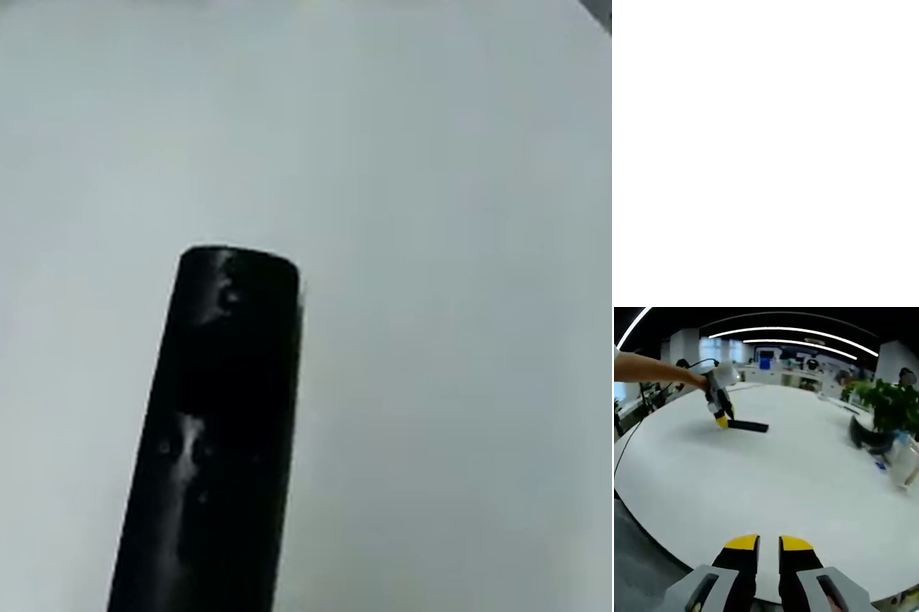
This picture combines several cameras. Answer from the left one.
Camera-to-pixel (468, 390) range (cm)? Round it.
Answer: approx. 17 cm
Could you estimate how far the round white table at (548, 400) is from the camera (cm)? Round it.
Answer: approx. 18 cm
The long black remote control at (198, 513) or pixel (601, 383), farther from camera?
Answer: pixel (601, 383)
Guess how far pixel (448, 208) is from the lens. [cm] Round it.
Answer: approx. 22 cm
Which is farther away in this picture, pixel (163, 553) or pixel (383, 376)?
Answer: pixel (383, 376)
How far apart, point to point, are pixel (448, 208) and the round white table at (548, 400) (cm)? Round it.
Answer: approx. 9 cm
